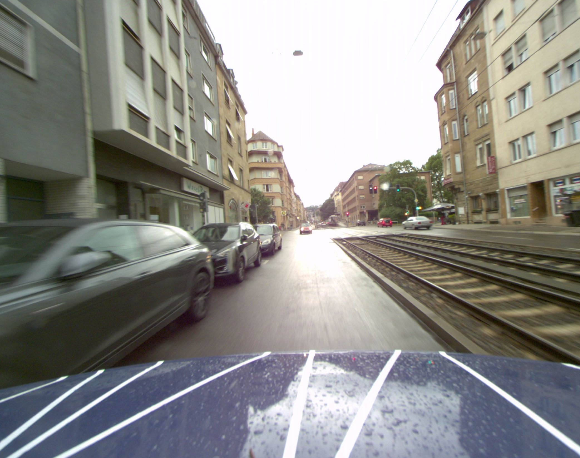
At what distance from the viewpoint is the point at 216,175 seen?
63.9ft

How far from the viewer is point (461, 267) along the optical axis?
7197mm

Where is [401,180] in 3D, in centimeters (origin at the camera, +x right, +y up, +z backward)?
(2595, 1129, -5603)

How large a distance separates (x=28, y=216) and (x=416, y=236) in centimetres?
1944

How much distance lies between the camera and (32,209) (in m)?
8.14

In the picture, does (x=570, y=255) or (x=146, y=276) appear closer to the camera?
(x=146, y=276)

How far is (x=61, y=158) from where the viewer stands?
761 centimetres

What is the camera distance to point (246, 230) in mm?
8769

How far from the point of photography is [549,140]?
15.1 m

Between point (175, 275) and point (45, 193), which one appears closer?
point (175, 275)

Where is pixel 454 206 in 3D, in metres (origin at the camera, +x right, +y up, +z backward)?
(22.51, 3.05, -32.43)

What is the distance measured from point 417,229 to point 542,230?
11491mm

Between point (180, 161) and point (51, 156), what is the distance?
4.92 meters

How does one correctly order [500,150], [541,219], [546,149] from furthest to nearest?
[500,150] → [541,219] → [546,149]

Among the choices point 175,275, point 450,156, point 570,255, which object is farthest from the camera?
point 450,156

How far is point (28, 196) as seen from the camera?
8.12 m

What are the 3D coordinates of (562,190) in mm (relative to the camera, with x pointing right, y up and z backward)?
(17701, 2470, -14753)

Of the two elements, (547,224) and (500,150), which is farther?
(500,150)

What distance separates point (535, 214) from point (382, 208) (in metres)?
41.2

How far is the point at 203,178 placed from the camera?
51.1 ft

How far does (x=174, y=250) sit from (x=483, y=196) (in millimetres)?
26874

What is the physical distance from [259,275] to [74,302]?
6494 millimetres

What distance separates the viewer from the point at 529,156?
1697cm
